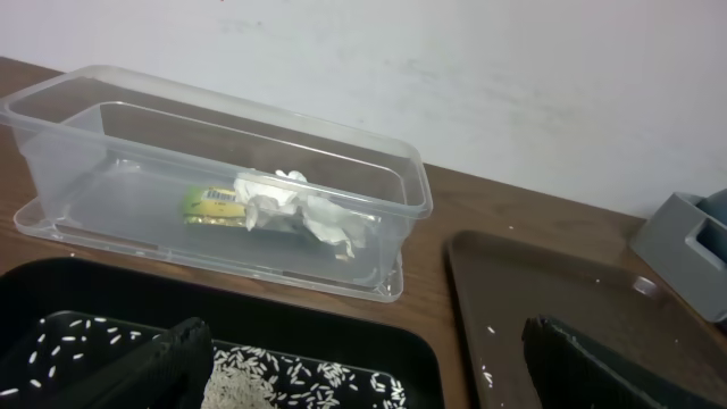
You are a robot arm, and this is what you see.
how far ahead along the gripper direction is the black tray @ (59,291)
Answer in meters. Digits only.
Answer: 0.120
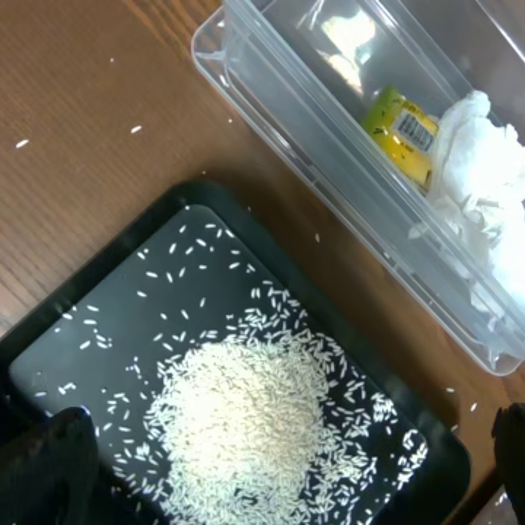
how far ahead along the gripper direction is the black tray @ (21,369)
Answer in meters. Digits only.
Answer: 0.152
